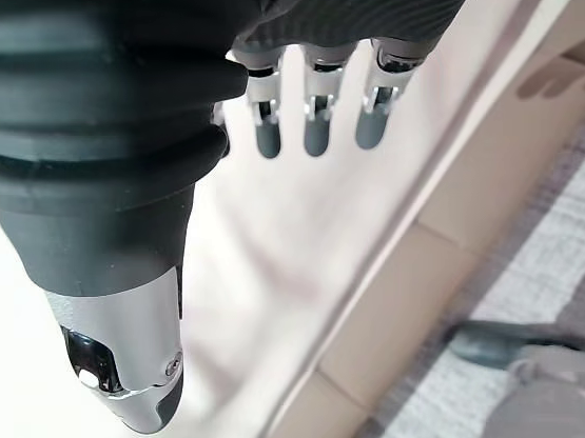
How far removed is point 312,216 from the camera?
0.287 metres

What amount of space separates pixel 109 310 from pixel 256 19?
0.206ft

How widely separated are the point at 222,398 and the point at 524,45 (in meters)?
0.451

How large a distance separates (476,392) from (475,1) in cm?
53.4

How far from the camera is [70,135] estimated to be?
0.043 metres

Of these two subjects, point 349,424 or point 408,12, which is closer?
point 408,12

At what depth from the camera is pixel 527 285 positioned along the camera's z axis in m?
0.549

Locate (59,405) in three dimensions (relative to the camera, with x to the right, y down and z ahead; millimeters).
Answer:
(-207, 166, 275)

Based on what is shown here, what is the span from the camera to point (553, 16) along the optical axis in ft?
1.154

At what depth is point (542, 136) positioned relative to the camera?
0.360 meters

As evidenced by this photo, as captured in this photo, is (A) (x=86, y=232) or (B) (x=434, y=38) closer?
(A) (x=86, y=232)

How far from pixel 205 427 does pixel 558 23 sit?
52.6 cm

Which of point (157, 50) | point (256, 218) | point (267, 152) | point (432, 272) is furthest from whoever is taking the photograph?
point (432, 272)

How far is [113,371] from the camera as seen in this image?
0.067m

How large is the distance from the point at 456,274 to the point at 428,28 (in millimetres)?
323

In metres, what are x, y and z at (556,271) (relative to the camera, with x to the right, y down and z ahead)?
(0.403, 0.081, 0.540)

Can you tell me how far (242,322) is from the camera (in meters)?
0.288

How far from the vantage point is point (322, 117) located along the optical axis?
0.530 ft

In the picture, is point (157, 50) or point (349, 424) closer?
point (157, 50)

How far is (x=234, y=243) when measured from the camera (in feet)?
0.894

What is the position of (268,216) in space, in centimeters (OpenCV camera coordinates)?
(-2.0, -0.2, 27.5)

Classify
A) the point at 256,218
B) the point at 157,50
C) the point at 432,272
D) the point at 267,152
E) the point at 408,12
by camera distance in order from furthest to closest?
1. the point at 432,272
2. the point at 256,218
3. the point at 267,152
4. the point at 408,12
5. the point at 157,50

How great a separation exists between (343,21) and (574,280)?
1.996 feet
